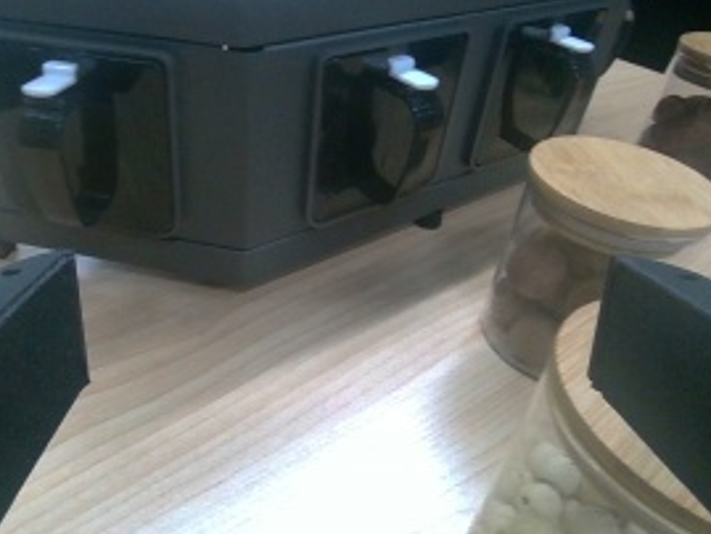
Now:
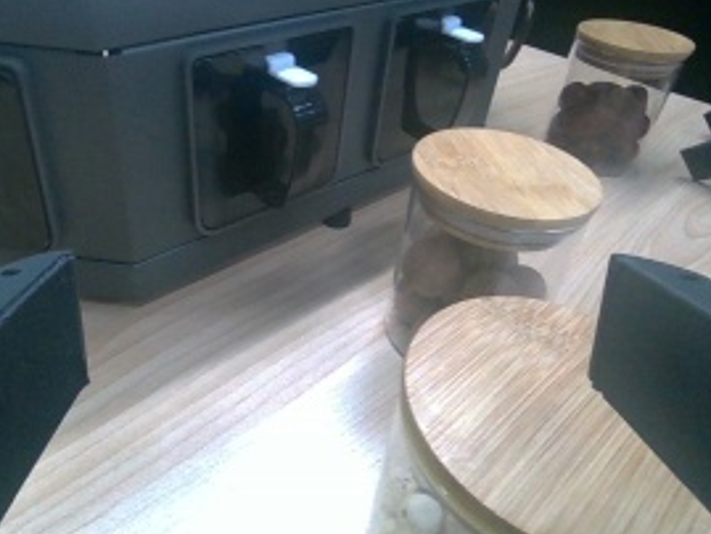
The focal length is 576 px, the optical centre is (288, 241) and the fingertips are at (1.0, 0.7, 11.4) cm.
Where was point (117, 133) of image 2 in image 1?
[249, 125]
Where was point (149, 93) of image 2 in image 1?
[282, 89]
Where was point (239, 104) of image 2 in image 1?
[354, 104]
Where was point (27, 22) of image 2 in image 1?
[179, 19]
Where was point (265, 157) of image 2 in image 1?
[374, 155]
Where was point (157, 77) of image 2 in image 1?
[291, 75]
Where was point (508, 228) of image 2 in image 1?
[631, 235]
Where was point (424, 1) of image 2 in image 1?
[537, 9]
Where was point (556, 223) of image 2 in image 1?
[680, 232]
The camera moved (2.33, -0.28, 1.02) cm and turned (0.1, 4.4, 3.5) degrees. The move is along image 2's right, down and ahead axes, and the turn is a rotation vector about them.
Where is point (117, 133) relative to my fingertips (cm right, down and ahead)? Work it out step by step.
Match in image 1: (249, 125)
Lens distortion: small
Corrected for the turn = (249, 125) rotated by (-0.1, -4.4, -3.5) degrees = (197, 129)
Disparity in x = 197 - 117 = 80 px
Pixels from centre = 197 - 288 = -91 px
Depth = (focal length * move right - pixels from centre * move ahead) / disparity = (576 * 2.33 - (-91) * 1.02) / 80 = (1342.08 - (-92.82)) / 80 = 1434.9 / 80 = 17.9 cm
Right of the camera = (x - centre x) * depth / focal length = (117 - 288) * 17.9 / 576 = -5.3 cm
Down from the camera = (y - centre y) * depth / focal length = (133 - 241) * 17.9 / 576 = -3.4 cm
From the fingertips = (right, down, depth) - fingertips = (-5.3, -3.4, 17.9) - (1.0, 0.7, 11.4) = (-6.3, -4.1, 6.5) cm
If I closed now, would that point be between the fingertips? no
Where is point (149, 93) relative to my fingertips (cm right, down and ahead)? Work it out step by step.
Match in image 1: (282, 89)
Lens distortion: small
Corrected for the turn = (282, 89) rotated by (-0.1, -4.4, -3.5) degrees = (228, 91)
Disparity in x = 228 - 149 = 79 px
Pixels from centre = 228 - 288 = -60 px
Depth = (focal length * move right - pixels from centre * move ahead) / disparity = (576 * 2.33 - (-60) * 1.02) / 79 = (1342.08 - (-61.2)) / 79 = 1403.28 / 79 = 17.8 cm
Right of the camera = (x - centre x) * depth / focal length = (149 - 288) * 17.8 / 576 = -4.3 cm
Down from the camera = (y - centre y) * depth / focal length = (93 - 241) * 17.8 / 576 = -4.6 cm
From the fingertips = (right, down, depth) - fingertips = (-4.3, -4.6, 17.8) - (1.0, 0.7, 11.4) = (-5.3, -5.3, 6.4) cm
If I closed now, would that point be between the fingertips? no
